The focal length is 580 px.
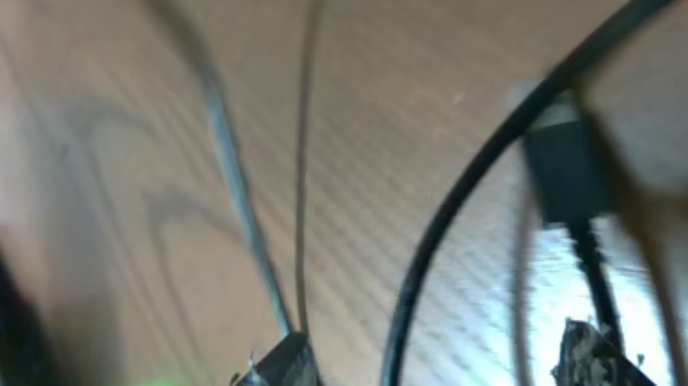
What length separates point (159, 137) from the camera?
0.269 meters

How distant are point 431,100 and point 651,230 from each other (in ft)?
0.215

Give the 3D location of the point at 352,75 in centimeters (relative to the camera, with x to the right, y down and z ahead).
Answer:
(0.3, -3.5, 17.4)

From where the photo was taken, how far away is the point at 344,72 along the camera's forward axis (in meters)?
0.177

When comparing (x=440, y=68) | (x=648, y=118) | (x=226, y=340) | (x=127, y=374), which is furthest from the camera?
(x=127, y=374)

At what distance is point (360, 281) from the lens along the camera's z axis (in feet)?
0.584

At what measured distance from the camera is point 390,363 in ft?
0.560

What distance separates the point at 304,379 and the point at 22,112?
0.381 meters

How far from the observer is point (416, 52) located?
0.507ft

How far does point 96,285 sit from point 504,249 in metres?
0.264

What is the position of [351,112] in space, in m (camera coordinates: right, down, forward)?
(0.003, -0.024, 0.175)

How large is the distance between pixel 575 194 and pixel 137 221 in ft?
0.733

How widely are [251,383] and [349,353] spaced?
110mm

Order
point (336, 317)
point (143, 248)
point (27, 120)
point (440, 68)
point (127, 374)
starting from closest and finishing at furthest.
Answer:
point (440, 68)
point (336, 317)
point (143, 248)
point (127, 374)
point (27, 120)

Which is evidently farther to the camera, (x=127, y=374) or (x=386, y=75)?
(x=127, y=374)

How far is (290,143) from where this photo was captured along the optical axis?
199 mm

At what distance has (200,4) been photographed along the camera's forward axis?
9.26 inches

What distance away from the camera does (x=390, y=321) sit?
0.556ft

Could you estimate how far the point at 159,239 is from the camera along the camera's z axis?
0.904ft

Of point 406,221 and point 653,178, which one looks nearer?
point 653,178

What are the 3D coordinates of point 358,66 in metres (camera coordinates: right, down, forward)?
(0.005, -0.038, 0.172)

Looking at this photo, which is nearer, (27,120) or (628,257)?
(628,257)

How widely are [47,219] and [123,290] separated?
0.367 ft
